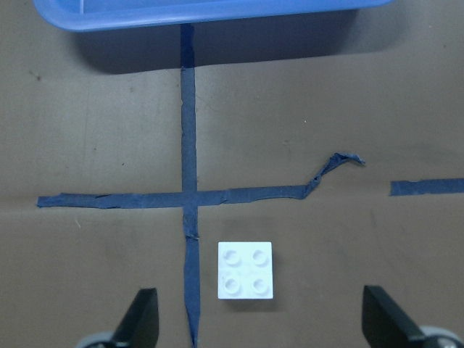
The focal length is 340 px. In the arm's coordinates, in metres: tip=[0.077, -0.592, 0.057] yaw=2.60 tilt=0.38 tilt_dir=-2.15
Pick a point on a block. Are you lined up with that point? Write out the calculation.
Block: at (243, 261)
Going straight down, the gripper lands at: (253, 290)
Error right in the picture ≈ -0.005 m
Error up in the picture ≈ 0.017 m
Picture right, in the arm's axes = (cos(yaw), sin(yaw)) = (cos(2.60), sin(2.60)) = (-0.857, 0.516)
Picture up, in the arm's axes = (-sin(yaw), cos(yaw)) = (-0.516, -0.857)
Move = error right × picture right + error up × picture up = -0.005 × (-0.857, 0.516) + 0.017 × (-0.516, -0.857) = (-0.004, -0.017) m
New position = tip + move = (0.077, -0.592) + (-0.004, -0.017) = (0.073, -0.609) m
Length of the move = √((-0.004)² + (-0.017)²) = 0.017 m
Lined up (within 0.02 m)? 0.017 < 0.02, so yes
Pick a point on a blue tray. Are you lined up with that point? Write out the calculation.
Blue tray: at (71, 14)
Going straight down, the gripper lands at: (253, 290)
Error right in the picture ≈ -0.115 m
Error up in the picture ≈ 0.175 m
Picture right, in the arm's axes = (cos(yaw), sin(yaw)) = (cos(2.60), sin(2.60)) = (-0.857, 0.516)
Picture up, in the arm's axes = (-sin(yaw), cos(yaw)) = (-0.516, -0.857)
Move = error right × picture right + error up × picture up = -0.115 × (-0.857, 0.516) + 0.175 × (-0.516, -0.857) = (0.008, -0.209) m
New position = tip + move = (0.077, -0.592) + (0.008, -0.209) = (0.085, -0.801) m
Length of the move = √(0.008² + (-0.209)²) = 0.209 m
Lined up (within 0.02 m)? 0.209 ≥ 0.02, so no
